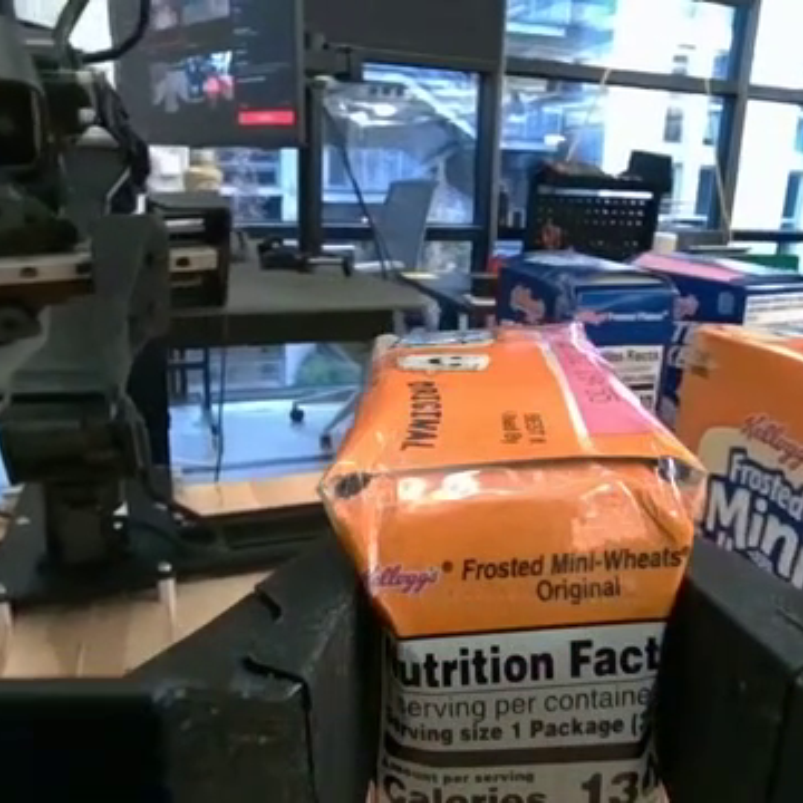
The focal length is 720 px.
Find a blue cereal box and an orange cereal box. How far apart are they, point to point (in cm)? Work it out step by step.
Blue cereal box: pixel (563, 286), depth ≈ 24.5 cm
Orange cereal box: pixel (511, 480), depth ≈ 7.8 cm
Offset in the image plane ≈ 5.8 cm
Depth offset = 24.5 - 7.8 = 16.7 cm
Total distance = sqrt(offset in the image plane^2 + depth offset^2) = sqrt(5.8^2 + 16.7^2) = 17.7 cm
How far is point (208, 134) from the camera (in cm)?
102.9
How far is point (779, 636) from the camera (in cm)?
6.4
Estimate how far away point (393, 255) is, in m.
3.28
